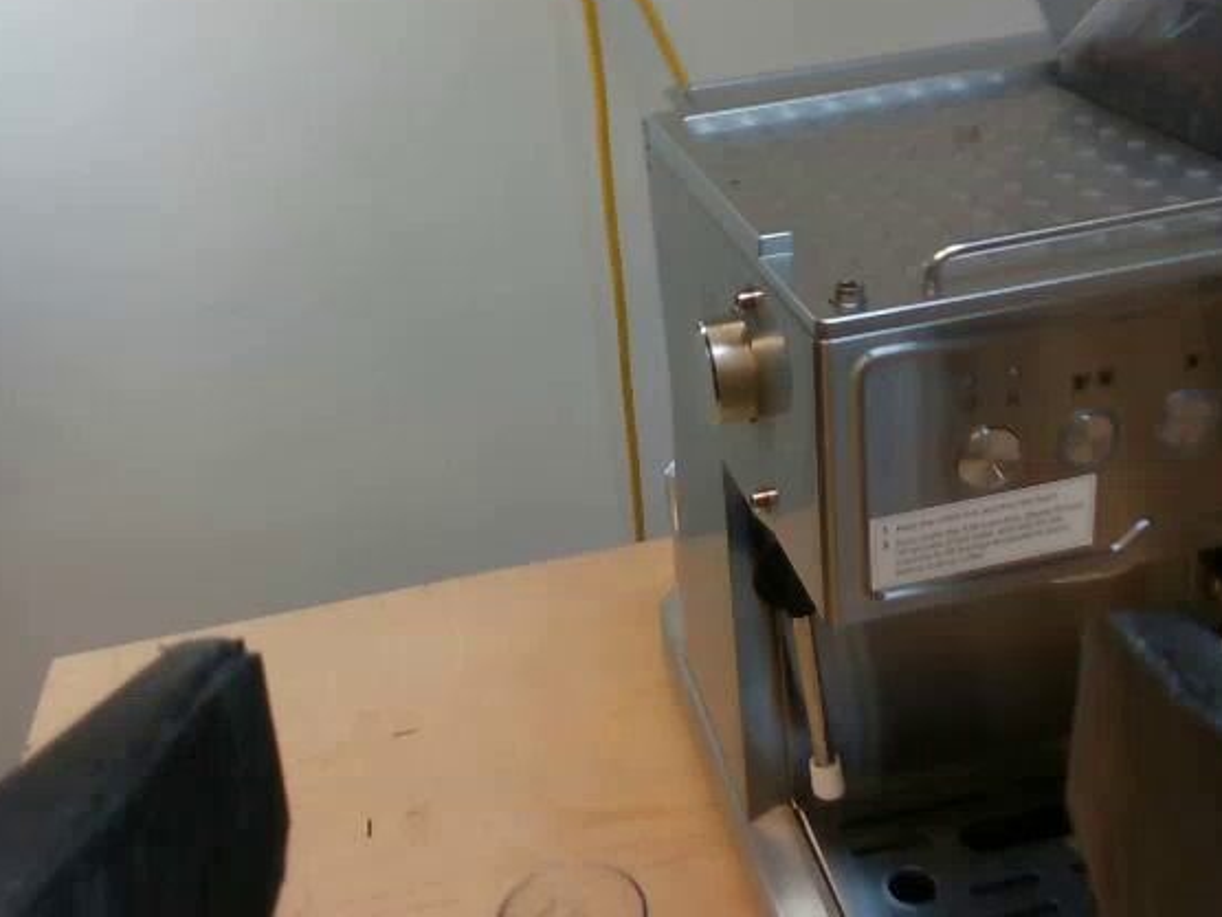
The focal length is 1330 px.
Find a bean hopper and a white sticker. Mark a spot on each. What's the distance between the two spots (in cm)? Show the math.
Bean hopper: at (1201, 16), depth ~ 41.8 cm
White sticker: at (985, 533), depth ~ 38.5 cm
Gap across the image ~ 17.5 cm
Depth gap = 41.8 - 38.5 = 3.3 cm
Distance = sqrt(gap across the image**2 + depth gap**2) = sqrt(17.5**2 + 3.3**2) = 17.8 cm
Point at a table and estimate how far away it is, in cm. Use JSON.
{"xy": [420, 676], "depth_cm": 75.9}
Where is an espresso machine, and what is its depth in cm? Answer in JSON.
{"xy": [970, 304], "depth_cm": 35.0}
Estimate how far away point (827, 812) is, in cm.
55.8
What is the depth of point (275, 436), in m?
1.292
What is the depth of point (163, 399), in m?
1.252
